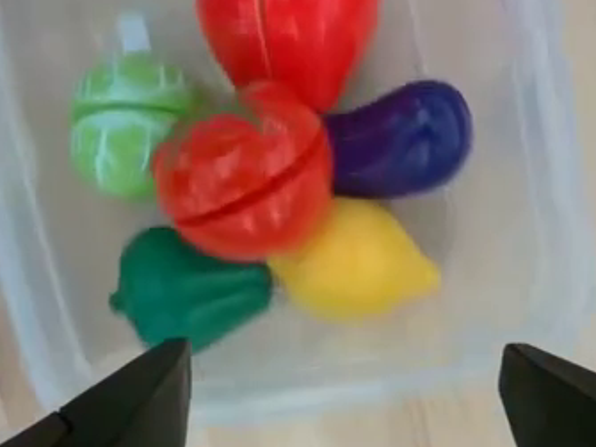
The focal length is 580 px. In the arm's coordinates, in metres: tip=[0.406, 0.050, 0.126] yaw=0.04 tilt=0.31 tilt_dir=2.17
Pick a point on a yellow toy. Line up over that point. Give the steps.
Yellow toy: pixel (360, 271)
Spot straight below the gripper: (363, 301)
Error right in the picture ≈ -0.001 m
Error up in the picture ≈ 0.011 m
Picture right, in the arm's axes = (cos(yaw), sin(yaw)) = (cos(0.04), sin(0.04)) = (0.999, 0.040)
Picture up, in the arm's axes = (-sin(yaw), cos(yaw)) = (-0.040, 0.999)
Move = error right × picture right + error up × picture up = -0.001 × (0.999, 0.040) + 0.011 × (-0.040, 0.999) = (-0.001, 0.011) m
Goal = tip + move = (0.406, 0.050) + (-0.001, 0.011) = (0.405, 0.061) m
Length of the move = √((-0.001)² + 0.011²) = 0.011 m
Lined up to begin with (within 0.02 m)? 0.011 < 0.02, so yes
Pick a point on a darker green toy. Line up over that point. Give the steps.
Darker green toy: pixel (187, 296)
Spot straight below the gripper: (363, 301)
Error right in the picture ≈ -0.058 m
Error up in the picture ≈ 0.002 m
Picture right, in the arm's axes = (cos(yaw), sin(yaw)) = (cos(0.04), sin(0.04)) = (0.999, 0.040)
Picture up, in the arm's axes = (-sin(yaw), cos(yaw)) = (-0.040, 0.999)
Move = error right × picture right + error up × picture up = -0.058 × (0.999, 0.040) + 0.002 × (-0.040, 0.999) = (-0.058, 0.000) m
Goal = tip + move = (0.406, 0.050) + (-0.058, 0.000) = (0.348, 0.050) m
Length of the move = √((-0.058)² + 0.000²) = 0.058 m
Lined up to begin with (within 0.02 m)? 0.058 ≥ 0.02, so no
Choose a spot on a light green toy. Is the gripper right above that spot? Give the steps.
Light green toy: pixel (136, 93)
Spot straight below the gripper: (363, 301)
Error right in the picture ≈ -0.073 m
Error up in the picture ≈ 0.068 m
Picture right, in the arm's axes = (cos(yaw), sin(yaw)) = (cos(0.04), sin(0.04)) = (0.999, 0.040)
Picture up, in the arm's axes = (-sin(yaw), cos(yaw)) = (-0.040, 0.999)
Move = error right × picture right + error up × picture up = -0.073 × (0.999, 0.040) + 0.068 × (-0.040, 0.999) = (-0.076, 0.065) m
Goal = tip + move = (0.406, 0.050) + (-0.076, 0.065) = (0.330, 0.115) m
Length of the move = √((-0.076)² + 0.065²) = 0.100 m
Lined up (within 0.02 m)? 0.100 ≥ 0.02, so no
